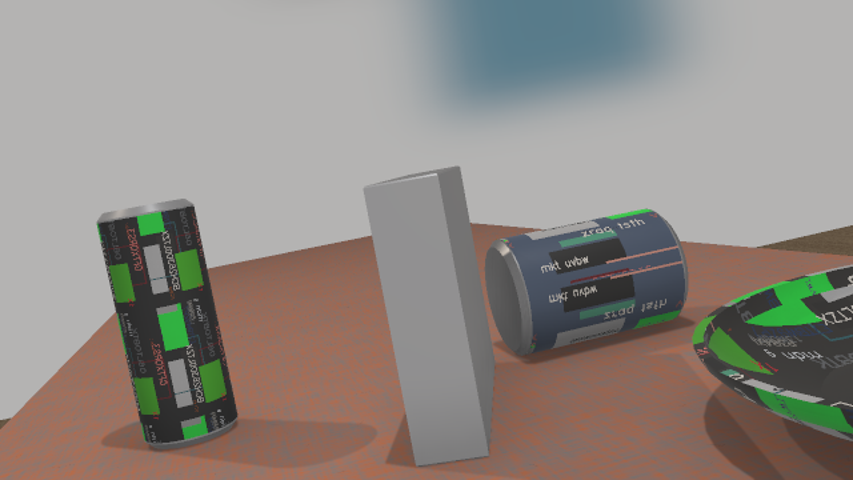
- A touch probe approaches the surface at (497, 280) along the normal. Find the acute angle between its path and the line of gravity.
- 90 deg.
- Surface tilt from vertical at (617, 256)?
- 26 deg.
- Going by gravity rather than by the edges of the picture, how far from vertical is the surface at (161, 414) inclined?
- 0 deg.
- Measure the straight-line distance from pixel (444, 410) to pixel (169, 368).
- 17.4 cm.
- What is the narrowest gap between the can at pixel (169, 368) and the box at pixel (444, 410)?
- 11.7 cm.
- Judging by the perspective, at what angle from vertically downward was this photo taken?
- 85 deg.
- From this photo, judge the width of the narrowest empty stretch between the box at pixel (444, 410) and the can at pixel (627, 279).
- 1.3 cm.
